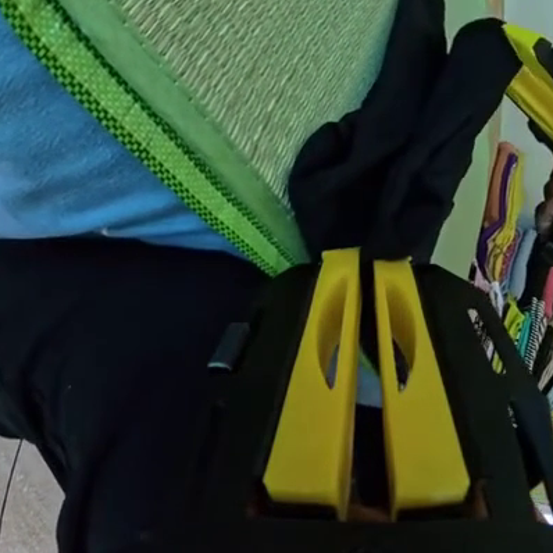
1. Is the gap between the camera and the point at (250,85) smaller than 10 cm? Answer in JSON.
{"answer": false}
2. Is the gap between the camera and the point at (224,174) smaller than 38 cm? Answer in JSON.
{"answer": true}
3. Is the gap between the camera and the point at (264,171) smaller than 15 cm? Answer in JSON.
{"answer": false}
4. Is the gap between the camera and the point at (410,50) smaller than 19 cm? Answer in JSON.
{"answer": false}
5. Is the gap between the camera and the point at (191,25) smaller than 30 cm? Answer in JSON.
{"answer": true}
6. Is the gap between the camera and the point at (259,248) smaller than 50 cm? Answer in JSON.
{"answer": true}
